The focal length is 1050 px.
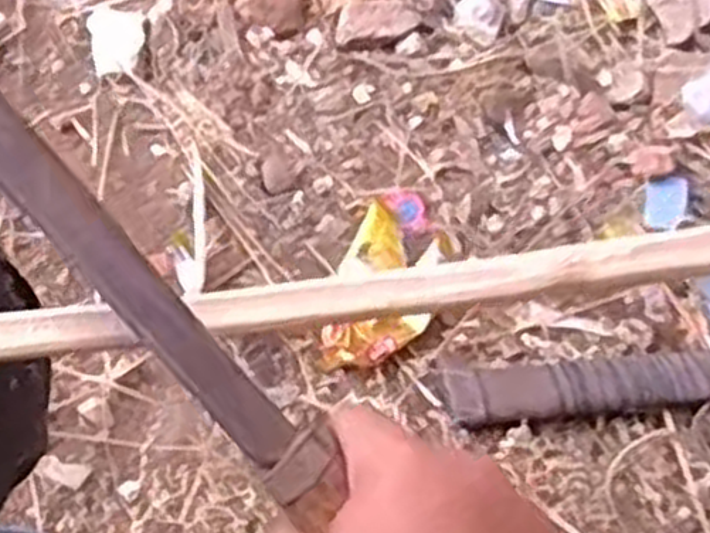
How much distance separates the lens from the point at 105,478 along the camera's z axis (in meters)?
0.78

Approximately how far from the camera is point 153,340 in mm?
383

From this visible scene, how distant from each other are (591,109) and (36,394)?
2.350ft

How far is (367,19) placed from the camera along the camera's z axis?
1025 millimetres

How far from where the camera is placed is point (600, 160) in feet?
3.28

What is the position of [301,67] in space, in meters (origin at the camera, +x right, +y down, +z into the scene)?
(-0.052, -0.186, 0.990)

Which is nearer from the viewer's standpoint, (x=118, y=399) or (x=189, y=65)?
(x=118, y=399)

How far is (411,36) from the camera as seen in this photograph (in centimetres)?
102.7

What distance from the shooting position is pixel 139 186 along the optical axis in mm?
907

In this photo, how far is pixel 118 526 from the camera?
29.96 inches

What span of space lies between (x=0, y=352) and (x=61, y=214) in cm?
5.6

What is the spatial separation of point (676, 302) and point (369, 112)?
12.40 inches

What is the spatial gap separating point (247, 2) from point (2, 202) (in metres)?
0.31

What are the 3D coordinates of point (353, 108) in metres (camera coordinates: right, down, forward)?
(-0.004, -0.146, 0.985)

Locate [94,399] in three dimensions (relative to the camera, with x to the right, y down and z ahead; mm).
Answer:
(-202, 103, 796)

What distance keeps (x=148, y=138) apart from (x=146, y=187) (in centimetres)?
5.1

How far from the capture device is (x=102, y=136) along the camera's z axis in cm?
92.4

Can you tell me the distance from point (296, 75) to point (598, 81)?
0.29m

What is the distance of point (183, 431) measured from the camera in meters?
0.81
